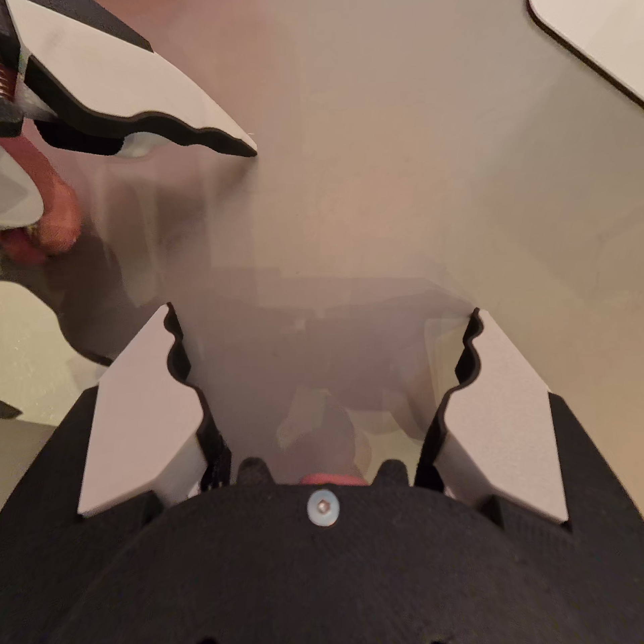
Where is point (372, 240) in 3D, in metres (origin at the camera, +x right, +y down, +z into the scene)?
(0.028, -0.045, 0.148)

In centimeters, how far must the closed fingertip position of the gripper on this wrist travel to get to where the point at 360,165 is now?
7.9

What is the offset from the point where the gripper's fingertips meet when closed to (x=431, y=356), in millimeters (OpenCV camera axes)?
(55, 32, -15)

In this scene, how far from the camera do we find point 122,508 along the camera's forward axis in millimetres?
53

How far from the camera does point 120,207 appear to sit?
0.496 feet

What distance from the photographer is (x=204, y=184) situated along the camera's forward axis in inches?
6.07

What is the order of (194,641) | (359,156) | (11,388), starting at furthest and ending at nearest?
(359,156) → (11,388) → (194,641)

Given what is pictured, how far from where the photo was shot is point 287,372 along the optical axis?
5.37 inches

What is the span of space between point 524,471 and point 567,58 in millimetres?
250

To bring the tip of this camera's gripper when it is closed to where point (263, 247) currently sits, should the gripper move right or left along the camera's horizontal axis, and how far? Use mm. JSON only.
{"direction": "left", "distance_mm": 32}

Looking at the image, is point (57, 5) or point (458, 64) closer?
point (57, 5)

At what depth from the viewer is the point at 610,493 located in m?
0.06

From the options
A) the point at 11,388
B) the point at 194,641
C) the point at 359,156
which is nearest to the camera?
the point at 194,641

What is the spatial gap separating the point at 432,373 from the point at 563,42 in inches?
8.92

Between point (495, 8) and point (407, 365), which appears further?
point (495, 8)

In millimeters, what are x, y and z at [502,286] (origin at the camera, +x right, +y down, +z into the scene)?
(96, -19, 144)

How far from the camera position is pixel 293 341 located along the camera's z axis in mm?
139

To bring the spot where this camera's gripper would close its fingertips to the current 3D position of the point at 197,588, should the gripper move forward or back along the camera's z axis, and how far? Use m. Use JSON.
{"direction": "back", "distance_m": 0.112}

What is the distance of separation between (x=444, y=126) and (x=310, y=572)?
0.21 meters

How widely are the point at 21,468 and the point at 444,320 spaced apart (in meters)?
0.22

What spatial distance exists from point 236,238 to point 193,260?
0.086 feet

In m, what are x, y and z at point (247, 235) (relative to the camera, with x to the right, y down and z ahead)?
(-0.041, -0.048, 0.149)

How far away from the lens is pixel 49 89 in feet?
0.28

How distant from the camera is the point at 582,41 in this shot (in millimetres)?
166

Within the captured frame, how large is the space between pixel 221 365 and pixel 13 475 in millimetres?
107

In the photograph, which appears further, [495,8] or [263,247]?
[495,8]

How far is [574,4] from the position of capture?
0.560ft
